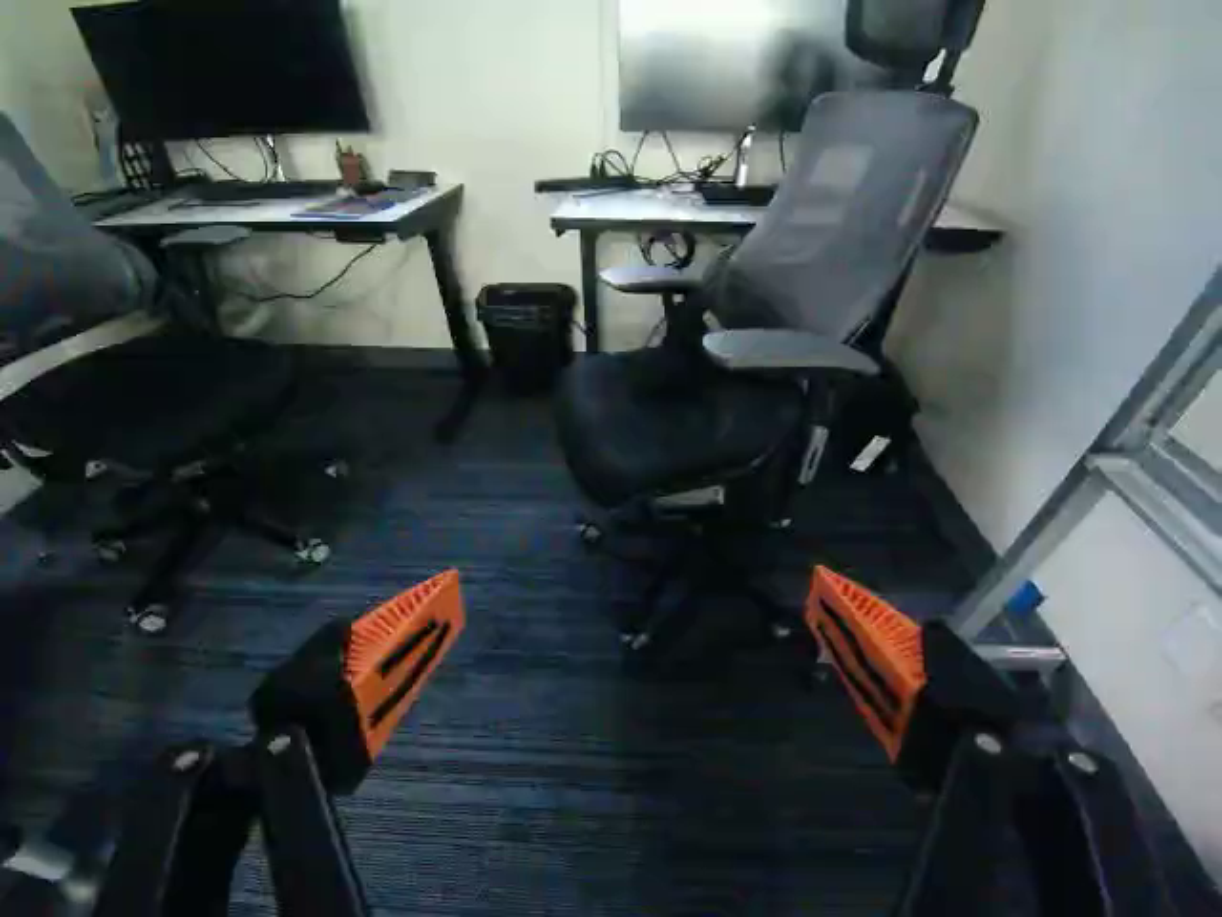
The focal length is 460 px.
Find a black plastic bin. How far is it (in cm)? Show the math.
Position in the image: (526, 339)
Edge pixels: (526, 283), (526, 392)
Apparent size = 392 − 283 = 109 px
Real size ≈ 43.2 cm
Depth = focal length × real size / apparent size = 460 × 43.2 / 109 = 182.3 cm
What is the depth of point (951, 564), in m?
1.305
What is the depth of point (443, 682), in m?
1.024
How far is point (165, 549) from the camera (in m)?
1.304
